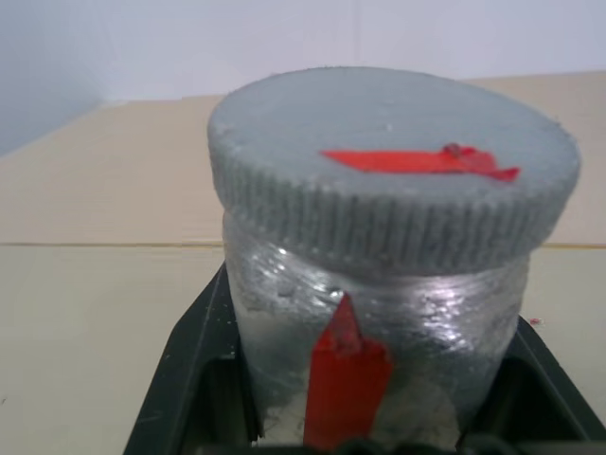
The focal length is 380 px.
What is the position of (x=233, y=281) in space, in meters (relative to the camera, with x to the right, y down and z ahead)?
(-0.011, 0.008, 0.060)

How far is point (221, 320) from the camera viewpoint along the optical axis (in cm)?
6.5

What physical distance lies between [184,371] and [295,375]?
17 mm

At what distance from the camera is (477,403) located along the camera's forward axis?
0.063 metres

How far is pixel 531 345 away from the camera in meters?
0.064

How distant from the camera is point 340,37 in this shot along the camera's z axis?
536 millimetres

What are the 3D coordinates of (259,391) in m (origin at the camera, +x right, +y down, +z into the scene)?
(-0.007, 0.028, 0.063)

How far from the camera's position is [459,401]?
6.0cm

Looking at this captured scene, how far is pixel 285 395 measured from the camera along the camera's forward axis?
0.060 m

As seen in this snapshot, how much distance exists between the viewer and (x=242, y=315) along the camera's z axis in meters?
0.061

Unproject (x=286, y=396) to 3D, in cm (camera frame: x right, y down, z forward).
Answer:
(-0.3, 2.7, 6.0)

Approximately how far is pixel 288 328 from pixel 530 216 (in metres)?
0.038

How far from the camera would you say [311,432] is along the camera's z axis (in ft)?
0.198

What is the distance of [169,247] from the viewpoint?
22.5cm
